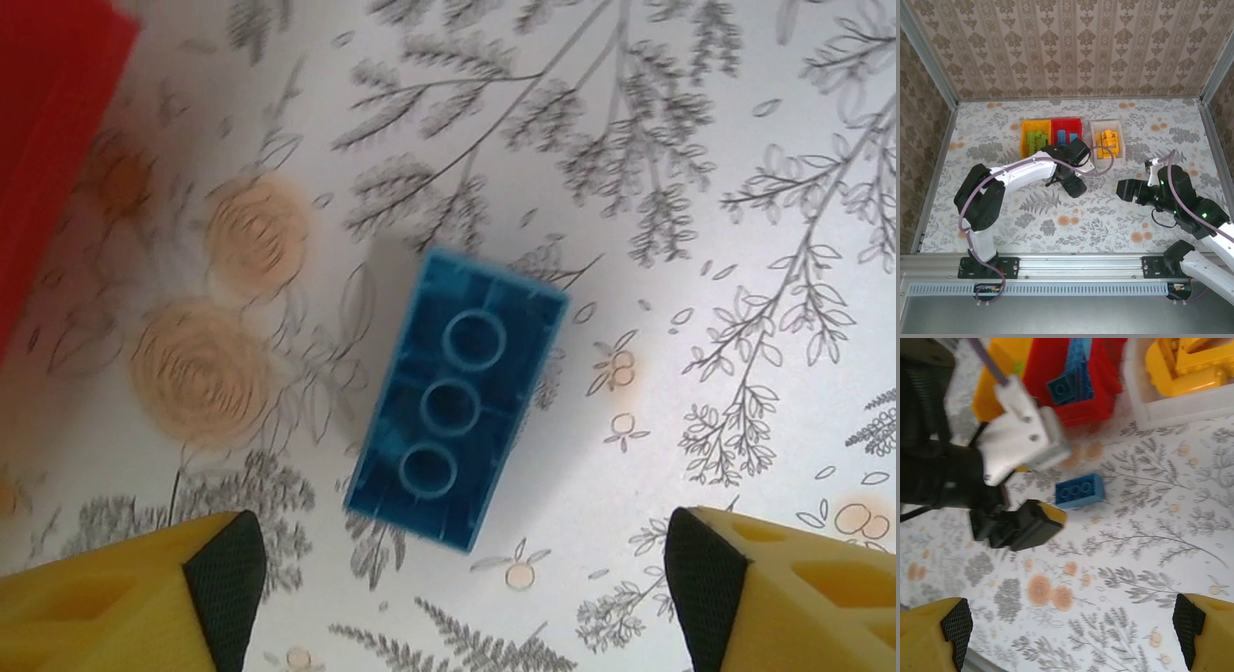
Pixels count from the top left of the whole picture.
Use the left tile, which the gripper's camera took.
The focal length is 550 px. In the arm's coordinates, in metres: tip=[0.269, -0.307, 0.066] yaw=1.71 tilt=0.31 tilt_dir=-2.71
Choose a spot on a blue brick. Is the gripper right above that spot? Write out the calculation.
Blue brick: at (455, 397)
Spot straight below the gripper: (473, 467)
Offset right in the image ≈ -0.004 m
Offset up in the image ≈ 0.016 m
Image right, in the arm's axes = (cos(yaw), sin(yaw)) = (cos(1.71), sin(1.71)) = (-0.139, 0.990)
Image up, in the arm's axes = (-sin(yaw), cos(yaw)) = (-0.990, -0.139)
Move = offset right × image right + offset up × image up = -0.004 × (-0.139, 0.990) + 0.016 × (-0.990, -0.139) = (-0.015, -0.006) m
Target = tip + move = (0.269, -0.307) + (-0.015, -0.006) = (0.254, -0.313) m
Length of the move = √((-0.015)² + (-0.006)²) = 0.016 m
Lined up (within 0.02 m)? 0.016 < 0.02, so yes
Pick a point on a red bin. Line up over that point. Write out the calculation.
Red bin: at (42, 140)
Spot straight below the gripper: (473, 467)
Offset right in the image ≈ -0.084 m
Offset up in the image ≈ 0.071 m
Image right, in the arm's axes = (cos(yaw), sin(yaw)) = (cos(1.71), sin(1.71)) = (-0.139, 0.990)
Image up, in the arm's axes = (-sin(yaw), cos(yaw)) = (-0.990, -0.139)
Move = offset right × image right + offset up × image up = -0.084 × (-0.139, 0.990) + 0.071 × (-0.990, -0.139) = (-0.059, -0.093) m
Target = tip + move = (0.269, -0.307) + (-0.059, -0.093) = (0.210, -0.400) m
Length of the move = √((-0.059)² + (-0.093)²) = 0.110 m
Lined up to begin with (within 0.02 m)? 0.110 ≥ 0.02, so no
